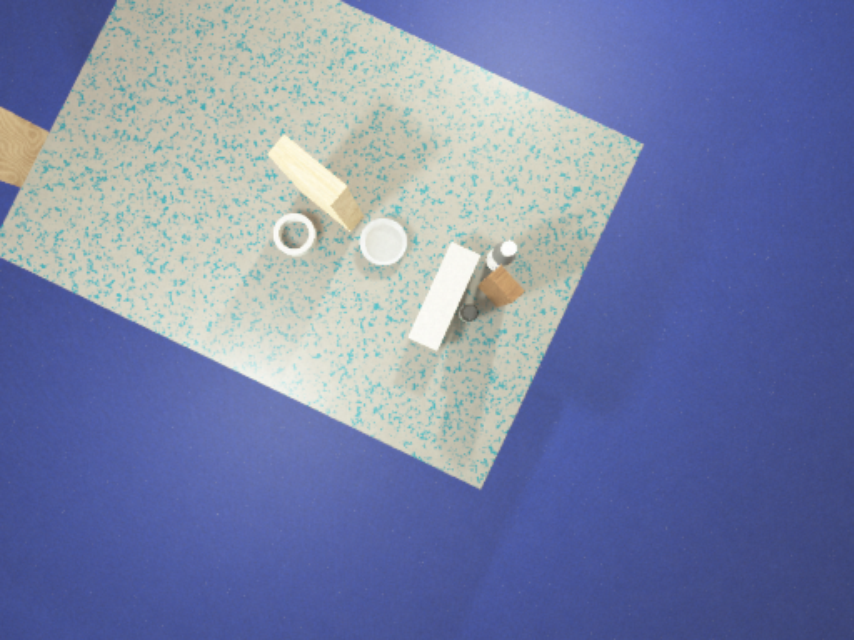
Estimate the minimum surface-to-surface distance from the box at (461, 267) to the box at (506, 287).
1.0 inches
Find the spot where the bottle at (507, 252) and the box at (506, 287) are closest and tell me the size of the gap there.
0.7 inches
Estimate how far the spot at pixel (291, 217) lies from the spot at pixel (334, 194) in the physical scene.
9.7 inches
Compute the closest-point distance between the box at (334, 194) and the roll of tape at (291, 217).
1.7 inches
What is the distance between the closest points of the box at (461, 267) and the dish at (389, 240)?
3.8 inches
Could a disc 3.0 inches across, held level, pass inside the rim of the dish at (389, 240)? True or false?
true
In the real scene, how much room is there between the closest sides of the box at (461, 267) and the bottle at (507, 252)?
0.8 inches
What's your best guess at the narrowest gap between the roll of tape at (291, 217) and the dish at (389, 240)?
4.4 inches
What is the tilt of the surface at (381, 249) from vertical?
90 degrees
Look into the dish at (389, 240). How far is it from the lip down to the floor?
0.7 inches
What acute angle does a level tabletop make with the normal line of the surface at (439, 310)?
90 degrees
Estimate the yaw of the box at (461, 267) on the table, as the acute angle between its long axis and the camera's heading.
23 degrees
